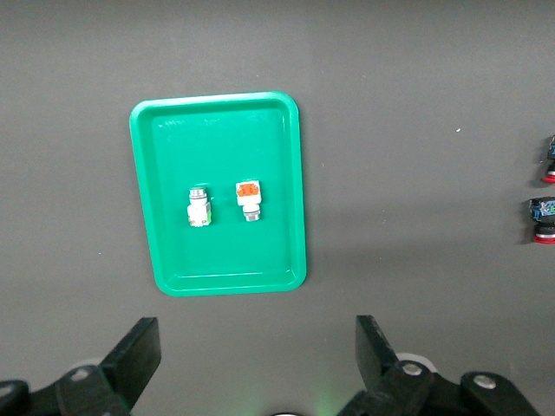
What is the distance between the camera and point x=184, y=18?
about 51 centimetres
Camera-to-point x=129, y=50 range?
about 52 centimetres
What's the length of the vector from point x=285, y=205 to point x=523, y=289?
about 47 centimetres
